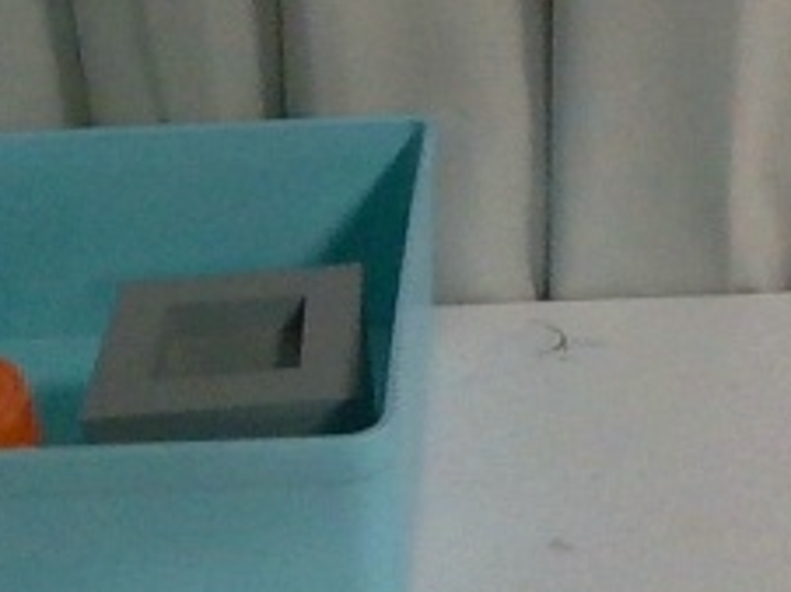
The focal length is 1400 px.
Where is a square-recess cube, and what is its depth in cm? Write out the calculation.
Location: (236, 355)
Opposite edges: (101, 357), (363, 349)
Size in pixels = √((363 - 101)² + (357 - 349)²) = 262 px
Physical size ≈ 8.9 cm
Distance from the camera = focal length · physical size / size in pixels = 1400 · 8.9 / 262 = 47.6 cm
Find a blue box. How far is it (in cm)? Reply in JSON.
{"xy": [64, 565], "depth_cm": 42.1}
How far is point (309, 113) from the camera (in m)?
0.602
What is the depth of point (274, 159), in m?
0.599
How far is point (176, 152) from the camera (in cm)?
59.7
